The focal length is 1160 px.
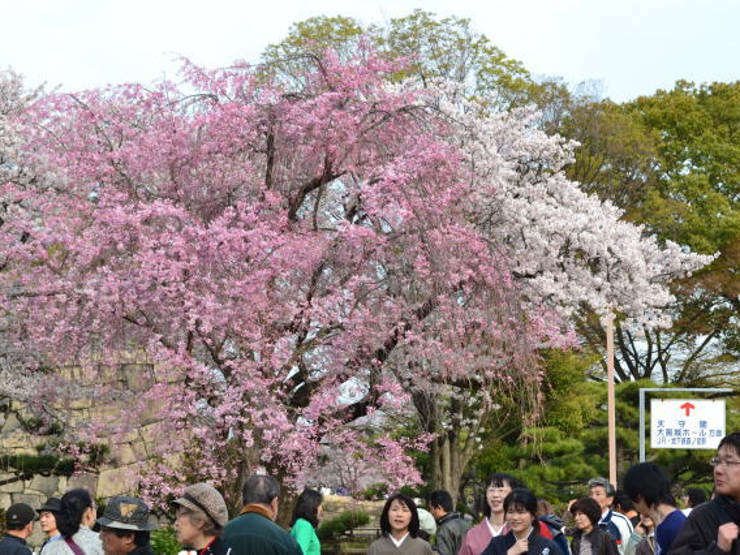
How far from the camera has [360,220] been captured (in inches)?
711

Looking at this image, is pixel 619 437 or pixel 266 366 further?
pixel 619 437

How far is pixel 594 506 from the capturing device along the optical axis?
9428 millimetres

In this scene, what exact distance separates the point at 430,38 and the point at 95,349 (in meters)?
20.3

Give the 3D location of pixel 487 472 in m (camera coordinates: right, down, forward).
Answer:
(2.89, 4.77, 28.40)

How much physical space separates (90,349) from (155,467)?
7.04ft

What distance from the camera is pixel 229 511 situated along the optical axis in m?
16.1

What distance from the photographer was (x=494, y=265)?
59.3 ft

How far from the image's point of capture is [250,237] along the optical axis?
15900 mm

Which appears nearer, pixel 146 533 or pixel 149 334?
pixel 146 533

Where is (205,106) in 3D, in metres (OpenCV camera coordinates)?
(-2.54, -2.65, 17.91)

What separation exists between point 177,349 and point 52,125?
521 cm

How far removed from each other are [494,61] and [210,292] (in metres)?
21.1

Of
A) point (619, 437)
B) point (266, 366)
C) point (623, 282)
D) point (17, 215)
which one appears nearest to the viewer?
point (266, 366)

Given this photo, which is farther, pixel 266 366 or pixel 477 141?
pixel 477 141

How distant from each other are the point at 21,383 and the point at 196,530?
15.2 m

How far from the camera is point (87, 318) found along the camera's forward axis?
645 inches

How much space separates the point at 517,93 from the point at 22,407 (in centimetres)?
1844

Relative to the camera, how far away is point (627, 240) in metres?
23.0

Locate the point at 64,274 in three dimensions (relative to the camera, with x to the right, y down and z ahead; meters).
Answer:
(-4.41, -0.05, 16.75)

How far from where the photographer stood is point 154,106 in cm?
1821

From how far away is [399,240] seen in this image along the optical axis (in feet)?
57.2

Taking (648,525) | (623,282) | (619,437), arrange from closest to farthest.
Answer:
(648,525) → (623,282) → (619,437)
